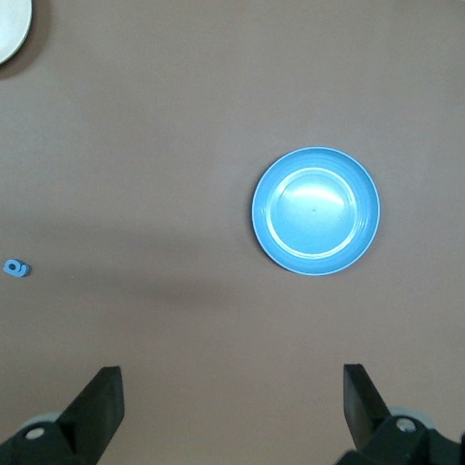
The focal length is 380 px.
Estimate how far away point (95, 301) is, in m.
0.596
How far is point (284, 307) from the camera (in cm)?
60.9
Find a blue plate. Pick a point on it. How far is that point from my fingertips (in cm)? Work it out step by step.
Where the fingertips would meet: at (234, 370), depth ≈ 16.4 cm
Blue plate: at (316, 201), depth ≈ 59.0 cm
Ahead = object depth - fingertip depth = 59.0 - 16.4 = 42.6 cm
Right of the fingertips ≈ 10.1 cm
Down from the fingertips ≈ -11.2 cm
Total distance = √(ahead² + right² + down²) = √(42.6² + 10.1² + (-11.2)²) = 45.2 cm
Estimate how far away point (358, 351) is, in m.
0.620
